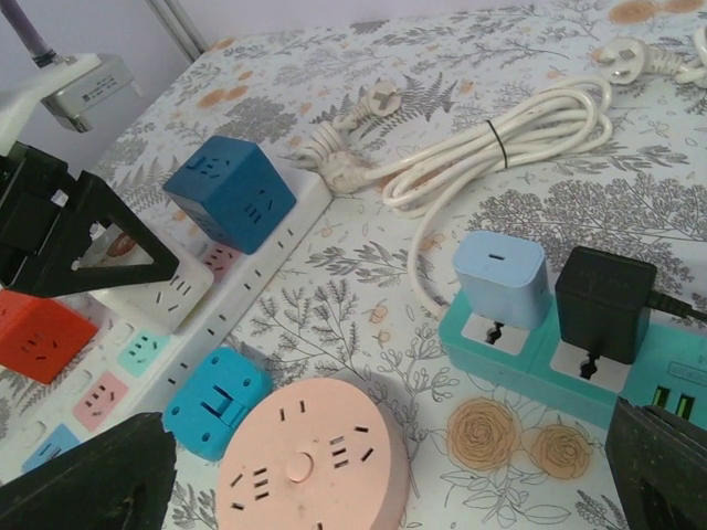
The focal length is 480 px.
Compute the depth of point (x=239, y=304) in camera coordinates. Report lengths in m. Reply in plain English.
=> From where the picture was taken, point (x=239, y=304) is about 0.363m away.
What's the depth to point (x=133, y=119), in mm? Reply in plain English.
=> The distance from the camera to point (x=133, y=119) is 740mm.
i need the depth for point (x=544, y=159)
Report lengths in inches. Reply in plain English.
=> From the viewpoint of this photo, point (x=544, y=159) is 13.6in away.
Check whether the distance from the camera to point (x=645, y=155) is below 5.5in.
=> No
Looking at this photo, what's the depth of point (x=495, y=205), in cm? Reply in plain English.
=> Point (x=495, y=205) sits 33.9cm from the camera.
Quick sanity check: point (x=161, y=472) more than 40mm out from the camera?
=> Yes
